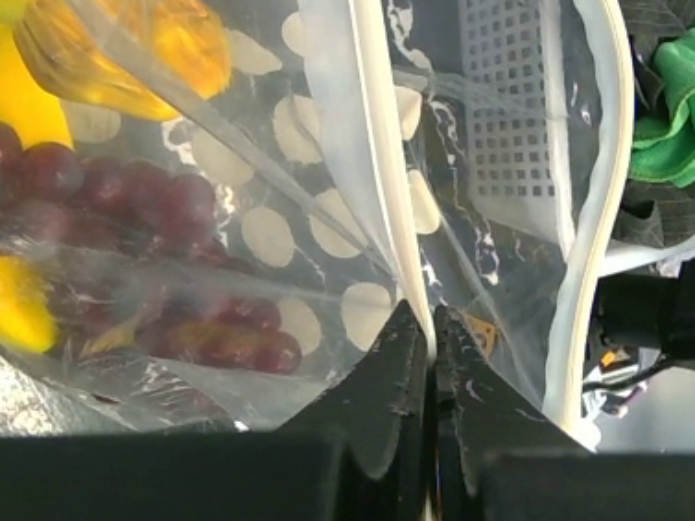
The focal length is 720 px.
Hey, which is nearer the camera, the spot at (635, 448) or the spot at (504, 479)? The spot at (504, 479).
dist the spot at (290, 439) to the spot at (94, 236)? 256 millimetres.
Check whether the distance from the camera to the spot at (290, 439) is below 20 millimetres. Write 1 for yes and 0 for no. 0
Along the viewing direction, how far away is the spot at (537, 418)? 85 millimetres.
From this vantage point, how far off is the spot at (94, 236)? 277 millimetres.
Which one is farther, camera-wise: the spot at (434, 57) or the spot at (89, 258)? The spot at (434, 57).
